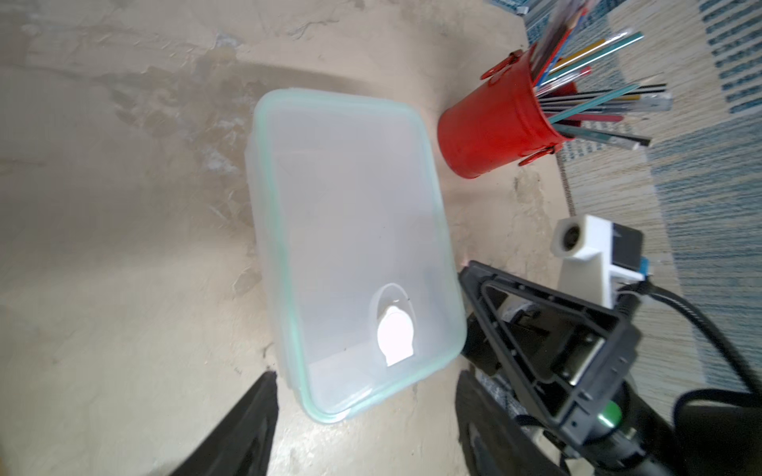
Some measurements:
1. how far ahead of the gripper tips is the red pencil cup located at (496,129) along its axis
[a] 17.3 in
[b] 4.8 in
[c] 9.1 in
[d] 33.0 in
[c]
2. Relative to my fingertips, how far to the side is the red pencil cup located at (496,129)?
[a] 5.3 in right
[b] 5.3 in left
[a]
